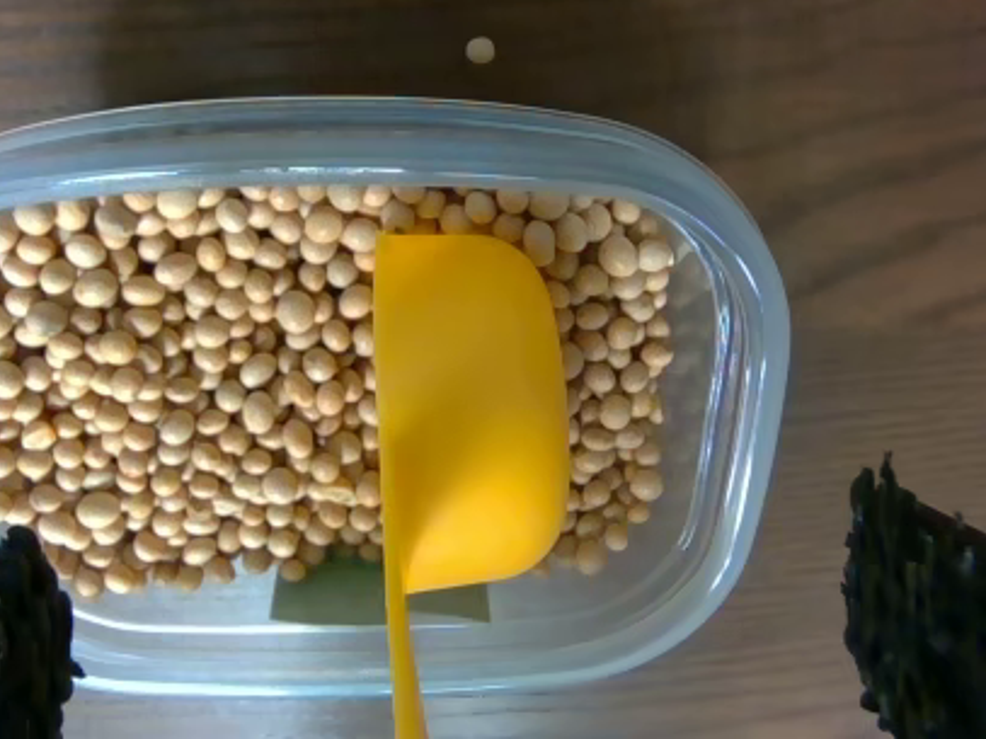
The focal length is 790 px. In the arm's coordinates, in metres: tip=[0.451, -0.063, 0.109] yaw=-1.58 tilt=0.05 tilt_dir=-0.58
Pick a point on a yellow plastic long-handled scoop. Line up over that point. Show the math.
Yellow plastic long-handled scoop: at (468, 359)
Going straight down, the gripper lands at: (420, 422)
Gap right in the image ≈ 0.008 m
Gap up in the image ≈ 0.009 m
Image right, in the arm's axes = (cos(yaw), sin(yaw)) = (cos(-1.58), sin(-1.58)) = (-0.009, -1.000)
Image up, in the arm's axes = (-sin(yaw), cos(yaw)) = (1.000, -0.009)
Move = gap right · image right + gap up · image up = 0.008 · (-0.009, -1.000) + 0.009 · (1.000, -0.009) = (0.009, -0.008) m
New position = tip + move = (0.451, -0.063) + (0.009, -0.008) = (0.460, -0.071) m
Distance to move = √(0.009² + (-0.008)²) = 0.012 m
Lined up before the move (within 0.02 m)? 0.012 < 0.02, so yes
